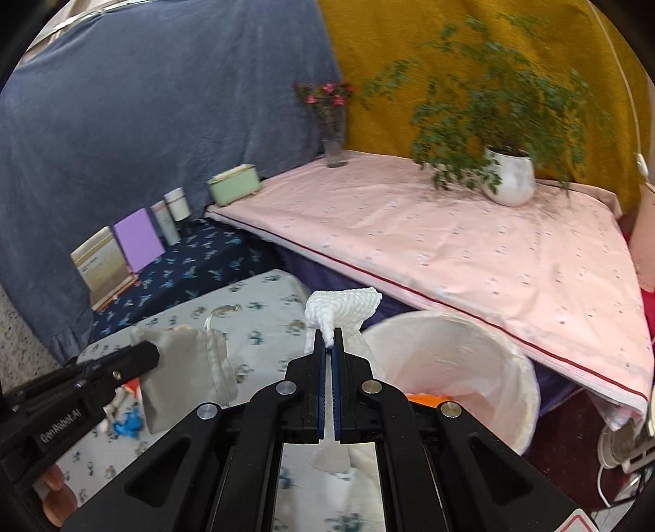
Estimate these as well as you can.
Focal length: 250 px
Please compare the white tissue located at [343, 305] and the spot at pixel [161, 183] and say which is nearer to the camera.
the white tissue located at [343, 305]
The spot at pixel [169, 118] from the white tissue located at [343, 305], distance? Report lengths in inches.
42.3 inches
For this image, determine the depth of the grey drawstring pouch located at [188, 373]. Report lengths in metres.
0.162 metres
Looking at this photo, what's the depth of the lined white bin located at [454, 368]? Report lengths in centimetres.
37.3 centimetres
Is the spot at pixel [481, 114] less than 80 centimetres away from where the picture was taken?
yes
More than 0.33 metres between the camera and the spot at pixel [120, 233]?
yes
